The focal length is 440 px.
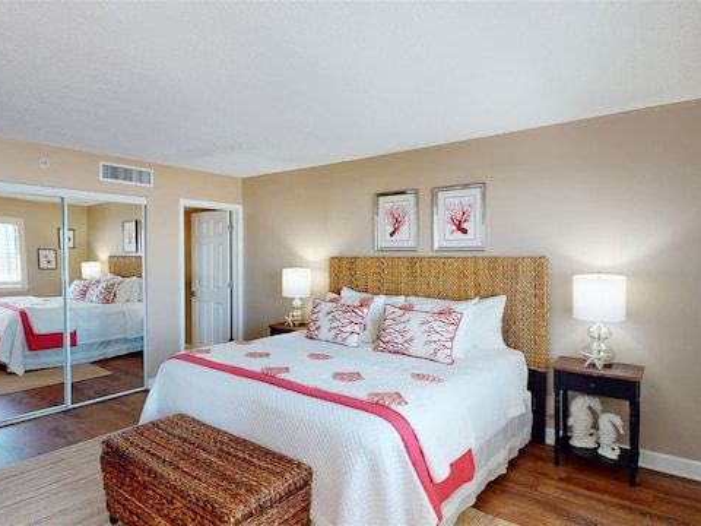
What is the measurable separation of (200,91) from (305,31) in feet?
3.14

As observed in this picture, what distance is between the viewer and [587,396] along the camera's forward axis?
121 inches

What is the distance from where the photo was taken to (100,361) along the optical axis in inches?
166

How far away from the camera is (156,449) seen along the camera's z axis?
2081 mm

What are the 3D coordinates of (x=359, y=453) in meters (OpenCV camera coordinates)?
(0.04, 0.81, 1.87)

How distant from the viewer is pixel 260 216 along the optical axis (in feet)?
17.4

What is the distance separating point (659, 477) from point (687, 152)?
206cm

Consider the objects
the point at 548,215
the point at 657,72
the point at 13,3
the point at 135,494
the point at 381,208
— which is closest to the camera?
the point at 13,3

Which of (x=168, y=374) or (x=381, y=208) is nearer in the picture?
(x=168, y=374)

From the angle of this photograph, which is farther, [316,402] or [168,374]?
[168,374]

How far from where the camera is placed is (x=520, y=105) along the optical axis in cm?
289

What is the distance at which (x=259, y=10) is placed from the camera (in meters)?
1.72

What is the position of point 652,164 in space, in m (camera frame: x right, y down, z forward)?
(1.97, -0.65, 2.98)

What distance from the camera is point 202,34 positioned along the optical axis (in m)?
1.90

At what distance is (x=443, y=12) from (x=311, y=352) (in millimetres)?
2240

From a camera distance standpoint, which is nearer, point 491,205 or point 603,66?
point 603,66

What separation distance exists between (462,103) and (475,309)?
59.2 inches

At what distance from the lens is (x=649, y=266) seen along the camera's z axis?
301 centimetres

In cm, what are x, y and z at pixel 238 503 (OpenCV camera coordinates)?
(-43, 92, 167)

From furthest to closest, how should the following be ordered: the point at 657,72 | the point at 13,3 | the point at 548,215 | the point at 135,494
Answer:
the point at 548,215, the point at 657,72, the point at 135,494, the point at 13,3

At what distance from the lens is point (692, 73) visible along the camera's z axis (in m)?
2.45

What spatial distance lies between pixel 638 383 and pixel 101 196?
453 centimetres

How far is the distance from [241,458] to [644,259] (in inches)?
111
